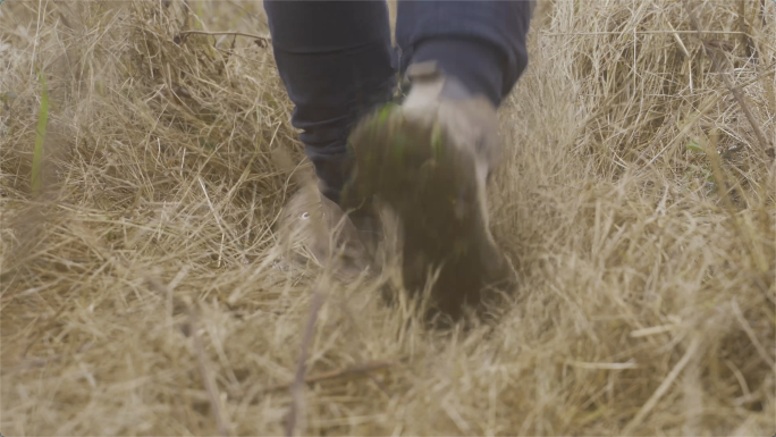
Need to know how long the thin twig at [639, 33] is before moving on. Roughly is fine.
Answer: 277 mm
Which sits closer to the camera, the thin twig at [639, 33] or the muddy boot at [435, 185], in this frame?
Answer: the muddy boot
